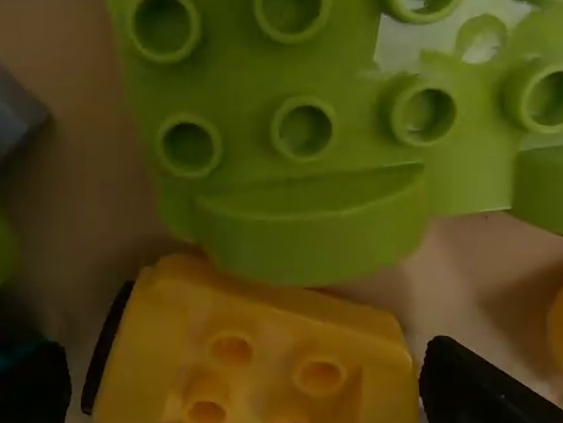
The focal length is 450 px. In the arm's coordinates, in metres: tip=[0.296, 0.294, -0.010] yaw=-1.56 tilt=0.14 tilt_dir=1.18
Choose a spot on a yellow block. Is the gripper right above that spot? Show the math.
Yellow block: at (367, 394)
Spot straight below the gripper: (246, 365)
Gap right in the picture ≈ 0.024 m
Gap up in the picture ≈ 0.005 m, ignoring height (the point only appears below the landing spot because of the viewpoint)
Picture right, in the arm's axes = (cos(yaw), sin(yaw)) = (cos(-1.56), sin(-1.56)) = (0.011, -1.000)
Picture up, in the arm's axes = (-sin(yaw), cos(yaw)) = (1.000, 0.011)
Move = gap right × picture right + gap up × picture up = 0.024 × (0.011, -1.000) + 0.005 × (1.000, 0.011) = (0.005, -0.024) m
Target = tip + move = (0.296, 0.294) + (0.005, -0.024) = (0.301, 0.270) m
Length of the move = √(0.005² + (-0.024)²) = 0.025 m
Lined up (within 0.02 m)? 0.025 ≥ 0.02, so no
